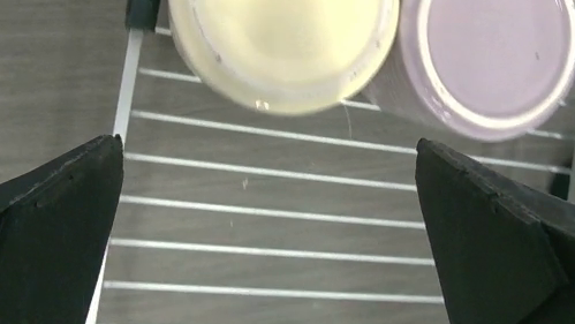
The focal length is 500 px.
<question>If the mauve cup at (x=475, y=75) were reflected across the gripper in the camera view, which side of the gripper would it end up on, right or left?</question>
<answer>left</answer>
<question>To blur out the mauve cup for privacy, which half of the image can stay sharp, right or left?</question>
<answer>left</answer>
